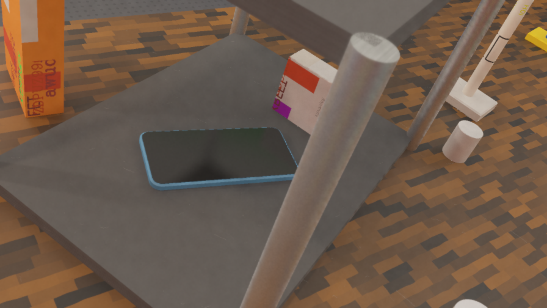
The phone at pixel <215, 157> has a depth from the camera of 54.1 centimetres.
From the camera's viewpoint, the farther of pixel <19, 194> and the cylinder at pixel <462, 141> is the cylinder at pixel <462, 141>.
The camera sees pixel <191, 68> at a depth of 65.3 centimetres.
A straight line from the cylinder at pixel <462, 141> to pixel <37, 294> would be 49.2 centimetres long.
The camera is separated from pixel <511, 304> by 53.5 centimetres.
Measured from the camera, pixel <0, 116> is 53.8 centimetres away.
